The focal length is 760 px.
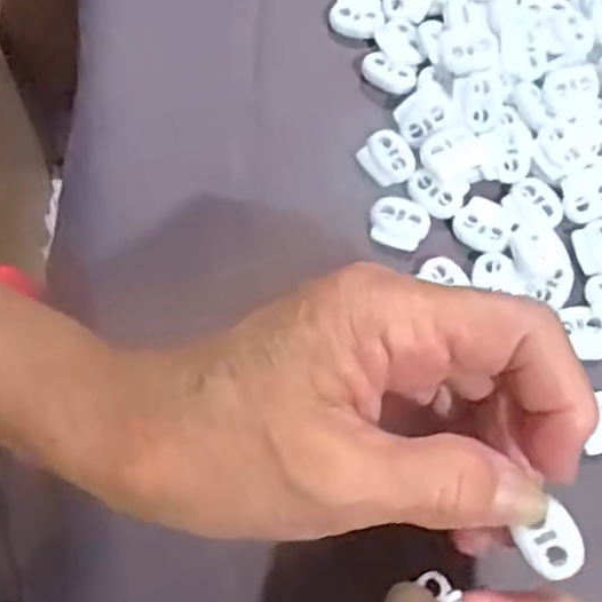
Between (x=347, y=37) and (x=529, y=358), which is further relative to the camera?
(x=347, y=37)

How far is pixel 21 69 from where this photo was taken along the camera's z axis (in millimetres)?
722

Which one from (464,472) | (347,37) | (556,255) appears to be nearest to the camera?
(464,472)

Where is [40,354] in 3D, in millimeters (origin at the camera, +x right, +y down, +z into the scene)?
(-68, 14, 200)

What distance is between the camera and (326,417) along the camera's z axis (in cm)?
17.5

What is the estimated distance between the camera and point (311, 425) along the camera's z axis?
0.173m

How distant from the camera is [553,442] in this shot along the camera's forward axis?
183mm

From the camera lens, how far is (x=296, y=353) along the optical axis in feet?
0.587

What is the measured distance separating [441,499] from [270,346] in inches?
2.09

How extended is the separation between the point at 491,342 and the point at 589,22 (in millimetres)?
185

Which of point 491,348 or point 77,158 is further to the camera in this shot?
point 77,158

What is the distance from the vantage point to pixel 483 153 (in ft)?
0.942

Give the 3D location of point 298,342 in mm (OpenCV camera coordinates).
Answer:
(-1, 10, 180)

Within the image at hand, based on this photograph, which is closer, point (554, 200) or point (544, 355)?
point (544, 355)

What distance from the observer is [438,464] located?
173 millimetres

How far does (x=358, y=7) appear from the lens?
12.36 inches

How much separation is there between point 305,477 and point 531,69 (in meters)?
0.203

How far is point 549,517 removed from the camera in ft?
0.620

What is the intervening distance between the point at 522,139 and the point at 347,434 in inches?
6.43

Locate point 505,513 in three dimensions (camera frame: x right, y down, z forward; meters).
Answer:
(0.051, 0.053, 0.188)

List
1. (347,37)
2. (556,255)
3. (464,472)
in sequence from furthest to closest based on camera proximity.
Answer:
(347,37), (556,255), (464,472)

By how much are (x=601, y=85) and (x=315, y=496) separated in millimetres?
213

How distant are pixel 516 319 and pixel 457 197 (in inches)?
4.59
